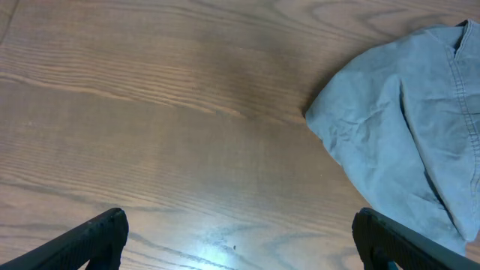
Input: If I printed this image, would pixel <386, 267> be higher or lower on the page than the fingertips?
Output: Pixel <386, 267> is lower in the image.
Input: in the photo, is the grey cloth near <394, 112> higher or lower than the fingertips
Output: In the photo, the grey cloth near <394, 112> appears higher than the fingertips.
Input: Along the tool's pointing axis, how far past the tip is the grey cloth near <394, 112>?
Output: 11.9 in in the pointing direction.
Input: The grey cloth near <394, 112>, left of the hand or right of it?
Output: Pretty sure it's right.
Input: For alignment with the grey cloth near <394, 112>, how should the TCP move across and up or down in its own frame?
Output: The gripper should go 9.8 in to the right and 2.7 in down.
